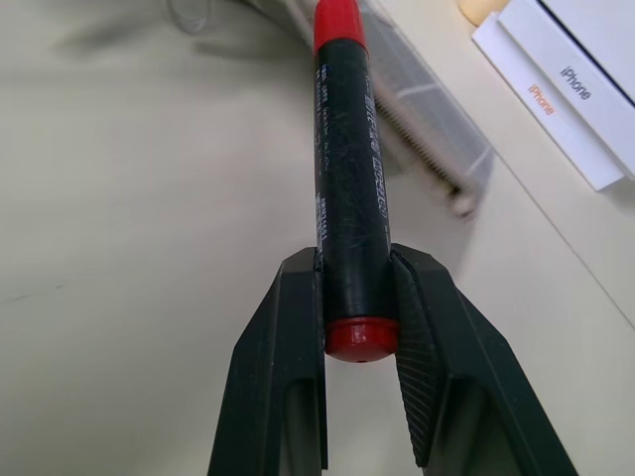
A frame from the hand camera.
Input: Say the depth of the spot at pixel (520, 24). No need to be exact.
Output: That's 33 cm.
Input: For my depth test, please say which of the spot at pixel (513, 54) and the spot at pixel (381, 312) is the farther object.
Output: Looks like the spot at pixel (513, 54).
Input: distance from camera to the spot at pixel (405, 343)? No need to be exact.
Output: I'd say 8 cm.
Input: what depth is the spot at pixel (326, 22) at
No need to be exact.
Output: Around 12 cm.
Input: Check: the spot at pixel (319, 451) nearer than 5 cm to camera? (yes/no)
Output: no
